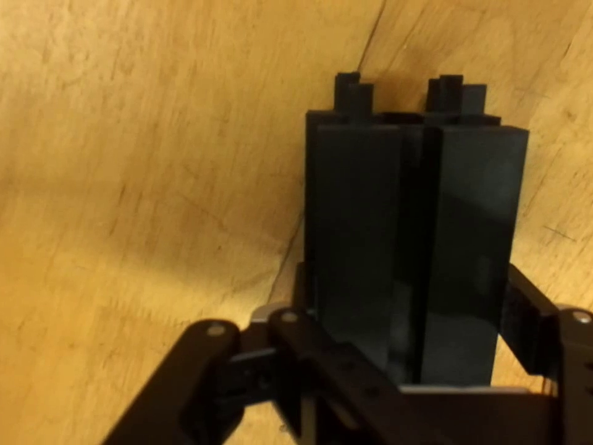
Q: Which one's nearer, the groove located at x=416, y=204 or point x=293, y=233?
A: groove located at x=416, y=204
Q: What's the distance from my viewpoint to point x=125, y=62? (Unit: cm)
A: 19
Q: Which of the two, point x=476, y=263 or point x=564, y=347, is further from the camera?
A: point x=476, y=263
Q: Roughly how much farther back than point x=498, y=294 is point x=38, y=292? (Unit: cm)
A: 8
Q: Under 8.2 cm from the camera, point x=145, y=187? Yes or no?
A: no
